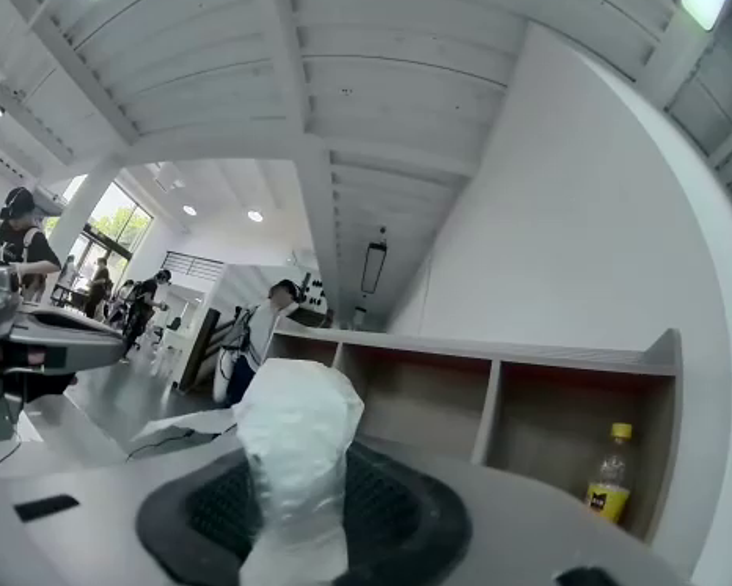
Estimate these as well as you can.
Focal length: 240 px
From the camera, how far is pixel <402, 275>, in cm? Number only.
344.3
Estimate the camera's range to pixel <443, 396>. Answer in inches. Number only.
18.1
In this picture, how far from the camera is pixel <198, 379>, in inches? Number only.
105.5
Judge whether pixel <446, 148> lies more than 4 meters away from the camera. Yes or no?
No
